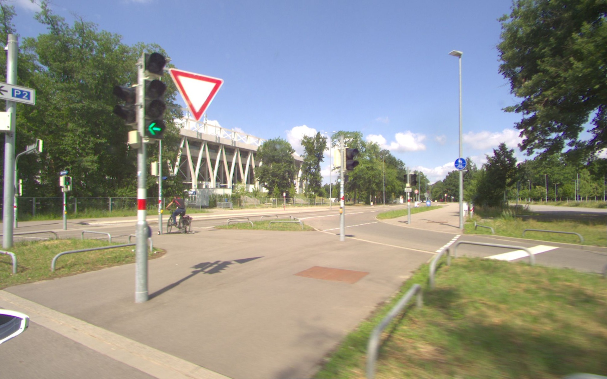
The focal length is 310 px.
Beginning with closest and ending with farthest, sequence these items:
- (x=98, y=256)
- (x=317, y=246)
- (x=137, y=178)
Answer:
(x=98, y=256) < (x=317, y=246) < (x=137, y=178)

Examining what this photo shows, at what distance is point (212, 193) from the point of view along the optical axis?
206 feet

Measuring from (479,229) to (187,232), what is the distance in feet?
44.2

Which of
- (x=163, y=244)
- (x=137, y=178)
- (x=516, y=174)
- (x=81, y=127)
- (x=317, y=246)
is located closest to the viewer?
(x=317, y=246)

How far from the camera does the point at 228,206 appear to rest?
6004 cm

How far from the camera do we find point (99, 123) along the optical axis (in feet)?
122

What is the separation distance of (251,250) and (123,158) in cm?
4021

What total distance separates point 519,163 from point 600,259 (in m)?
25.7

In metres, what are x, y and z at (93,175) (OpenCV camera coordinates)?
(-24.55, -2.27, 36.23)

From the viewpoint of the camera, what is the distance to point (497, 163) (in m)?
30.1

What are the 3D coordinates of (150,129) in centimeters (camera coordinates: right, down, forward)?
(-228, -93, 459)

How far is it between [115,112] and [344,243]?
7293 mm

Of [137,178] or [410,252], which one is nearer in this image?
[410,252]

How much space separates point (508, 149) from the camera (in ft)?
97.4

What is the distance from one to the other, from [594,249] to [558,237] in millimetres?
2386

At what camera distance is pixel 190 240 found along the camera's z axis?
11.3 m

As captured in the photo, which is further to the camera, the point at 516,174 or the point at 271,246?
the point at 516,174

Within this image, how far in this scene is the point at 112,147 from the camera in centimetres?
4018

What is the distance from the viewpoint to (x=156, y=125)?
4.41 metres

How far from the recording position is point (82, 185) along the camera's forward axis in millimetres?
35270

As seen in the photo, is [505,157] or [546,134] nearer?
[546,134]

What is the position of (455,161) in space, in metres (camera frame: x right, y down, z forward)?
(7.51, -1.64, 15.43)

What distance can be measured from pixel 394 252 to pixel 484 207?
82.8ft
